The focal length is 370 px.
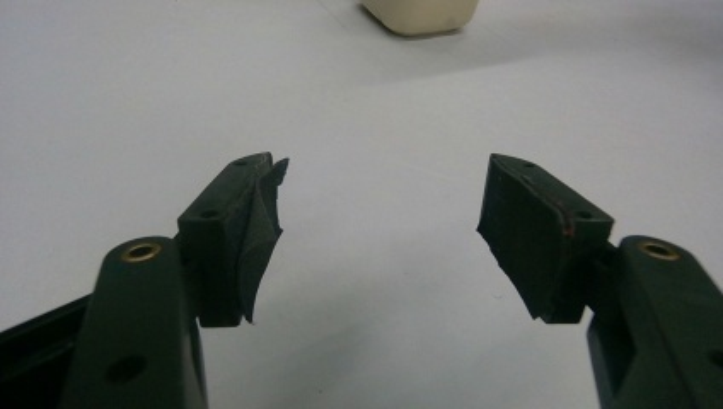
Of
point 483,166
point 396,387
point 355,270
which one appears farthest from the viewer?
point 483,166

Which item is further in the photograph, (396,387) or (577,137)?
(577,137)

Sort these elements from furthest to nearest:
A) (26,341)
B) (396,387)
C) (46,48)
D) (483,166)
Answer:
(46,48), (483,166), (396,387), (26,341)

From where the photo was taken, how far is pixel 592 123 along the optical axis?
23.7 centimetres

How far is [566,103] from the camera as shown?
249 millimetres

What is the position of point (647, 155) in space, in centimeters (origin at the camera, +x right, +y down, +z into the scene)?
(17.3, -2.9, 22.0)

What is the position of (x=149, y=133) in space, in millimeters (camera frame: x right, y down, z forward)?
(-106, -35, 184)

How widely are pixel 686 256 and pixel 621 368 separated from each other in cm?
2.5

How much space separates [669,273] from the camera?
6.6cm

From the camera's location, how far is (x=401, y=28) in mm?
271

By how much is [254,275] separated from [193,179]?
94 mm

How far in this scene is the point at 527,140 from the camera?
0.216 metres

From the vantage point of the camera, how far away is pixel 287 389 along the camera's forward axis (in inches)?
4.56

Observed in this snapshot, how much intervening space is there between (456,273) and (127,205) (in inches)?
5.51

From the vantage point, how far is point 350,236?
157 mm

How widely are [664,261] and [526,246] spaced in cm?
2.7

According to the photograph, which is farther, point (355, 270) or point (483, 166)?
point (483, 166)

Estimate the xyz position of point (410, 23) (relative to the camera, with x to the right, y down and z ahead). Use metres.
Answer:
(0.037, -0.132, 0.268)

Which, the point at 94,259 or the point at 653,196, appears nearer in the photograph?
the point at 94,259

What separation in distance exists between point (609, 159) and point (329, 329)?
0.626 ft

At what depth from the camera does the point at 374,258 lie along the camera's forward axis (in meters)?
0.151

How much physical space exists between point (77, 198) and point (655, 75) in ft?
1.291

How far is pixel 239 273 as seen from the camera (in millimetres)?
81
